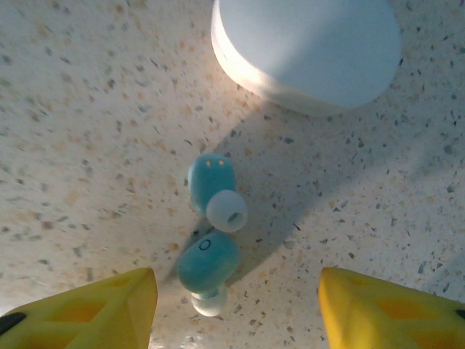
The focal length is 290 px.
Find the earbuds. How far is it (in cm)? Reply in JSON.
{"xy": [212, 218], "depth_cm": 8.4}
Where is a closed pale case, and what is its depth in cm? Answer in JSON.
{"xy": [304, 51], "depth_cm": 8.0}
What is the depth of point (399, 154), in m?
0.12
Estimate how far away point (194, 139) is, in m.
0.10
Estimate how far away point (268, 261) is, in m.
0.11
